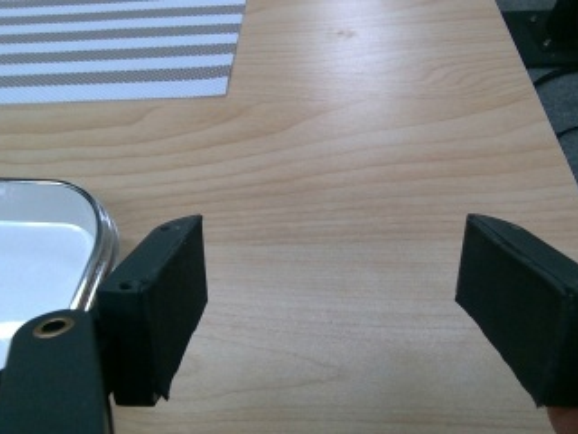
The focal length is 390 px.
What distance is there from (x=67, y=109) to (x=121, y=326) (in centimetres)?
19.5

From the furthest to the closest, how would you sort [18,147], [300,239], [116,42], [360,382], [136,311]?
[116,42], [18,147], [300,239], [360,382], [136,311]

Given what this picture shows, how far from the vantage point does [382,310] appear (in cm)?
14.2

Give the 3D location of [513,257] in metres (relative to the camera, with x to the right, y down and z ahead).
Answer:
(0.045, 0.008, 0.077)

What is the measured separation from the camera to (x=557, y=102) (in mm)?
1209

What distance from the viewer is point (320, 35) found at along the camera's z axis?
24.0cm

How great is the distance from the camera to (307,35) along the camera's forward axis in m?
0.241

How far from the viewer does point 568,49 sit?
1318mm

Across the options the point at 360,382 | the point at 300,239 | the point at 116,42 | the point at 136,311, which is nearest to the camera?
the point at 136,311

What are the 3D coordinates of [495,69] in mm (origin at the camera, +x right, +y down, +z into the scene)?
(113, -81, 210)

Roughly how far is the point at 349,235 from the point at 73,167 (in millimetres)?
139

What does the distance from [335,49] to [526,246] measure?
0.186 m

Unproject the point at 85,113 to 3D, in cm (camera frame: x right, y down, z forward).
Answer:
(-11.0, -5.7, 21.6)

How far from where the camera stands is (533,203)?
0.529 feet

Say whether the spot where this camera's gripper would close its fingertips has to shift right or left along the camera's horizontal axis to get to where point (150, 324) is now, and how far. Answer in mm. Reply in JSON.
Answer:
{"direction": "left", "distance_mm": 36}

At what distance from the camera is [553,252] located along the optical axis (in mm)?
77

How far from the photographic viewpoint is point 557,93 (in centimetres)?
123.2

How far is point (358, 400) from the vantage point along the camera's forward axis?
12.6 centimetres

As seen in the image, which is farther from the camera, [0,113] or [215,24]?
[215,24]

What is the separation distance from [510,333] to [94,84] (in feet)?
0.785

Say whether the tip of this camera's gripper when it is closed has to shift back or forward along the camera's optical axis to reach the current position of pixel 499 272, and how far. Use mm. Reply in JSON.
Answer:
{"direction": "back", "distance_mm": 31}

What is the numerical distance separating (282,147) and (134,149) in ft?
0.245

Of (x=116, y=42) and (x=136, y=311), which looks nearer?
(x=136, y=311)

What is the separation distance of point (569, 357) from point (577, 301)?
11 mm

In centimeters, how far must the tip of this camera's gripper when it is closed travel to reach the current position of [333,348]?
4.4

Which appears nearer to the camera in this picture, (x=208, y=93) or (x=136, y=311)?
(x=136, y=311)

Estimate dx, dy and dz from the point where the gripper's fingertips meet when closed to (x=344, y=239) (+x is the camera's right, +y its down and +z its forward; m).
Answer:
(0.010, 0.001, 0.048)
